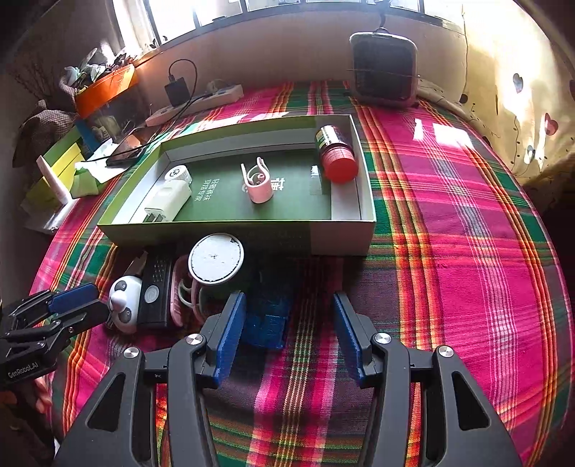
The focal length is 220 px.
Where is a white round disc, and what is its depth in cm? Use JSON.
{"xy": [216, 257], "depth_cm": 12.2}
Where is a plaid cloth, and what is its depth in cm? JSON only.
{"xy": [460, 268], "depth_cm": 12.2}
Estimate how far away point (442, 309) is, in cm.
11.0
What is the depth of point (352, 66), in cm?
26.4
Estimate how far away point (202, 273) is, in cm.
11.7
